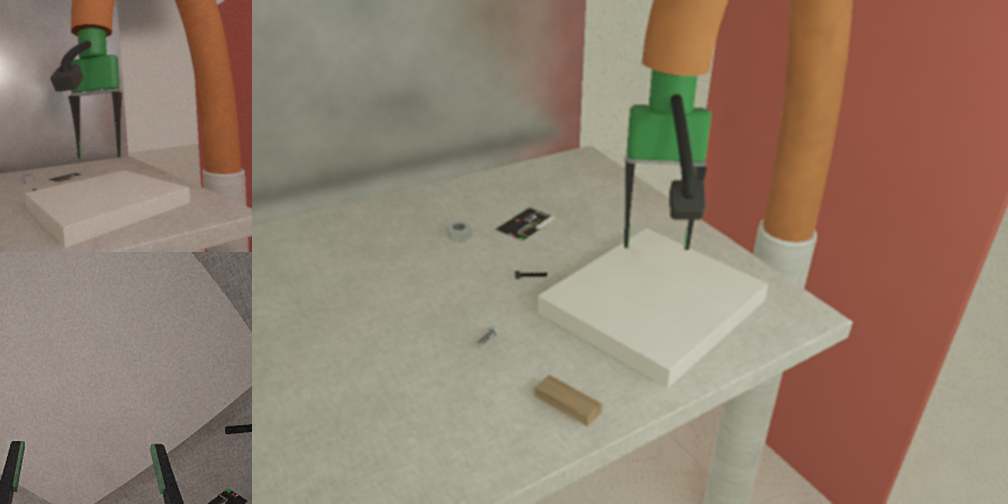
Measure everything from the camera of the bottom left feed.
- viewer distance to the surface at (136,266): 0.176 m
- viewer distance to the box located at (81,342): 0.194 m
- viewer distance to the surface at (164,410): 0.229 m
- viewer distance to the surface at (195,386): 0.223 m
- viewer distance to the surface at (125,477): 0.259 m
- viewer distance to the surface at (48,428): 0.222 m
